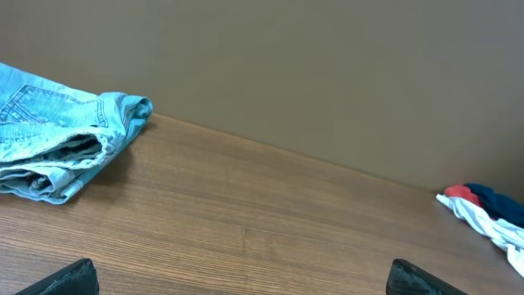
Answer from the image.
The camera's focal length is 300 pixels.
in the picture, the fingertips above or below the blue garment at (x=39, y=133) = below
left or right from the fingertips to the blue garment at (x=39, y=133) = left
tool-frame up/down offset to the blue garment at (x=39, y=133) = down: 50 mm
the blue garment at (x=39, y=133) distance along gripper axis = 273 mm
